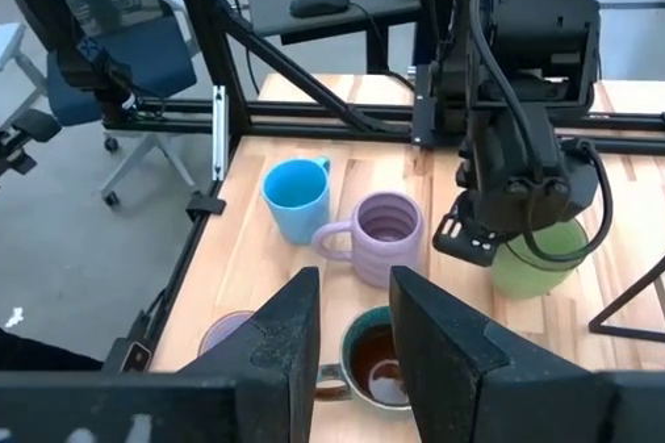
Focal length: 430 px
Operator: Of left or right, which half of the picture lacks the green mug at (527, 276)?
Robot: Left.
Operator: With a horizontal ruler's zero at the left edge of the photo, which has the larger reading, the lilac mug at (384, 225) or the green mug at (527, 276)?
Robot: The green mug.
